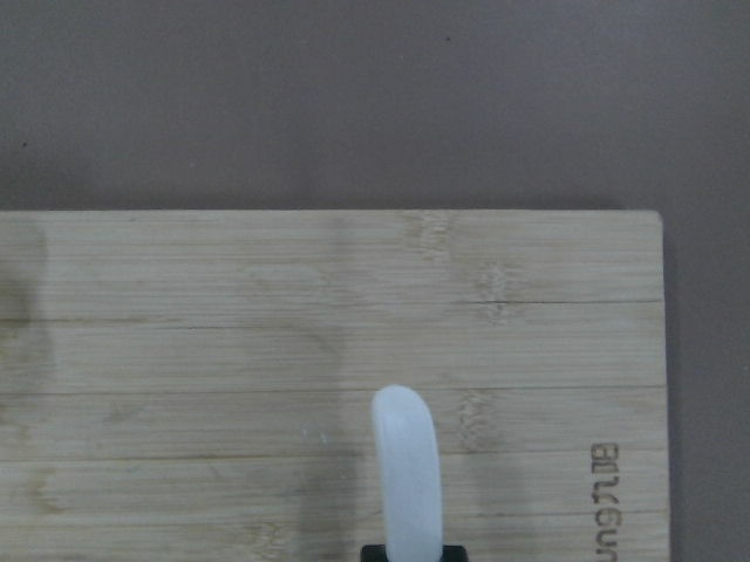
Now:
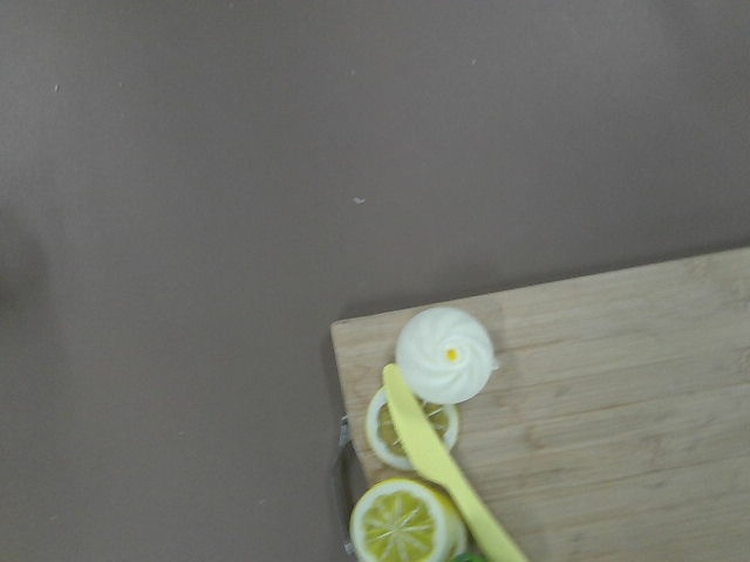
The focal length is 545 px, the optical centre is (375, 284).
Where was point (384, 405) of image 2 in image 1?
out of view
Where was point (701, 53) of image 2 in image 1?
out of view
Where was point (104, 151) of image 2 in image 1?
out of view
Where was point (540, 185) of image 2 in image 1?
[199, 41]
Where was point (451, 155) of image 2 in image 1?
out of view
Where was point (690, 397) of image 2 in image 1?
[357, 464]
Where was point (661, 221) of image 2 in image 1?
[398, 145]
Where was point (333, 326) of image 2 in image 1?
out of view
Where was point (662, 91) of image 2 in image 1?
out of view
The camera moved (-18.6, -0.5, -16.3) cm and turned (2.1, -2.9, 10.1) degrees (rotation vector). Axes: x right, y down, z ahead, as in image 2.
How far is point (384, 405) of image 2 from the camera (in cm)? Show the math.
In image 1: out of view, so can't triangulate
Estimated depth ≈ 34.2 cm
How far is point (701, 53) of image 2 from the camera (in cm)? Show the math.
In image 1: out of view, so can't triangulate
Estimated depth ≈ 38.6 cm
